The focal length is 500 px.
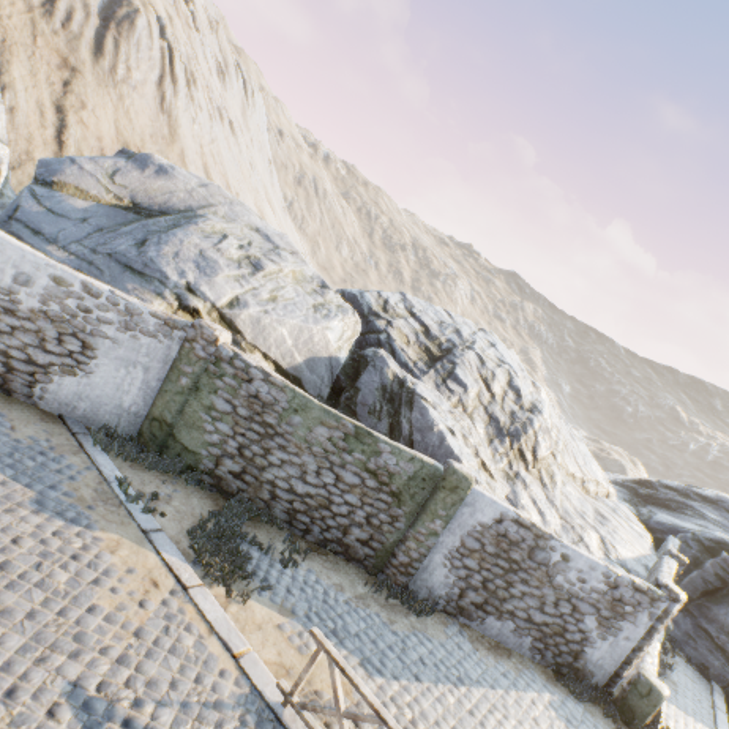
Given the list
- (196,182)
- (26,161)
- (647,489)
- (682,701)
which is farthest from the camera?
(647,489)

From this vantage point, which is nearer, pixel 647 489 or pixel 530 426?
pixel 530 426

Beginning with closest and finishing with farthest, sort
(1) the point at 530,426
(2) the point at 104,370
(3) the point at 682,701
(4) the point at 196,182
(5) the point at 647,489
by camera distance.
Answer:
(2) the point at 104,370 < (3) the point at 682,701 < (4) the point at 196,182 < (1) the point at 530,426 < (5) the point at 647,489

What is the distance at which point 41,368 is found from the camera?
1080 centimetres

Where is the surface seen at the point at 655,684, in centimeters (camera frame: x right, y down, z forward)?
(680, 748, 1083)

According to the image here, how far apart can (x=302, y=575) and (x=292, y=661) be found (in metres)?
2.36

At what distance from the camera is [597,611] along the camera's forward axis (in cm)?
1121

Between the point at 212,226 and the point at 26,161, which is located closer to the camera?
the point at 212,226

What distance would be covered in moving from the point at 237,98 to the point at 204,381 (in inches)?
2661

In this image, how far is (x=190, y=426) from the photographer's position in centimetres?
1125

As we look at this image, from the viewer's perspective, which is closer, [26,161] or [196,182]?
[196,182]

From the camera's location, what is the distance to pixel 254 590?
29.2ft

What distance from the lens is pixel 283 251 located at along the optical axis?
648 inches

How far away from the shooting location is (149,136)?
3328 centimetres

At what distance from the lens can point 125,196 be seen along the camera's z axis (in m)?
15.4

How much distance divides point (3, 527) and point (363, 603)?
21.2ft

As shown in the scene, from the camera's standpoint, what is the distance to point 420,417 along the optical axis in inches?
539

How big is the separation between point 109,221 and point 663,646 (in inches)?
868

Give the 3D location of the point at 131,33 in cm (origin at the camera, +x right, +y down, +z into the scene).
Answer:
(-1440, -2039, 3431)

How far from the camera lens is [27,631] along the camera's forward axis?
6.14 m

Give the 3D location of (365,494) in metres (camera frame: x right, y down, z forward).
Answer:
(0.04, 2.99, 11.21)

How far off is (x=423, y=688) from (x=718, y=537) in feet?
60.0

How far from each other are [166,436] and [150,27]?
35.4m
